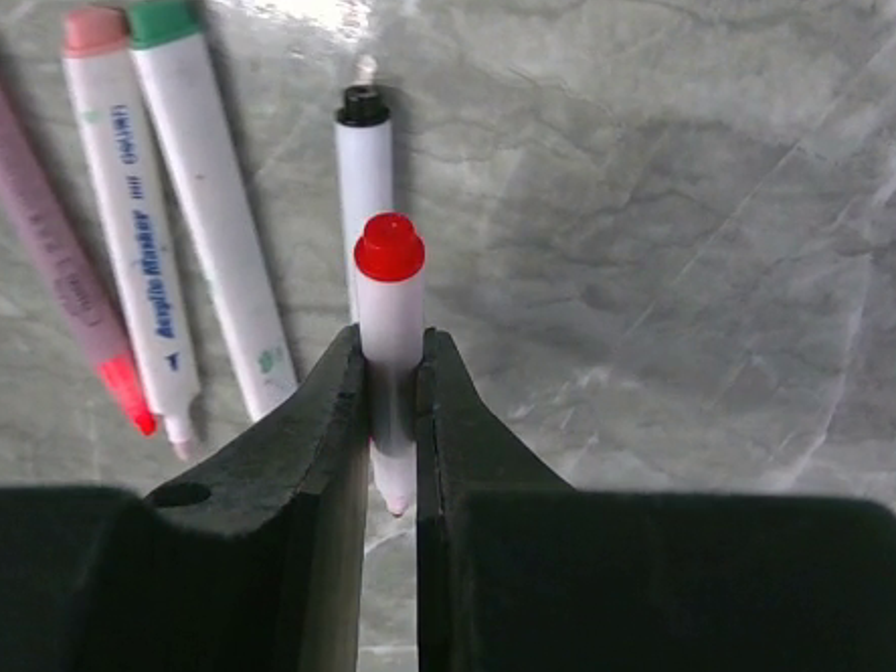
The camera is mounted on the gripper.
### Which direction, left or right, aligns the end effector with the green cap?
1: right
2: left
2

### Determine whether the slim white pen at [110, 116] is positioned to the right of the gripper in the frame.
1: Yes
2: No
2

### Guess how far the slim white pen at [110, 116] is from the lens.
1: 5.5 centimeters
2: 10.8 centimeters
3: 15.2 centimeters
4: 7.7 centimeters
3

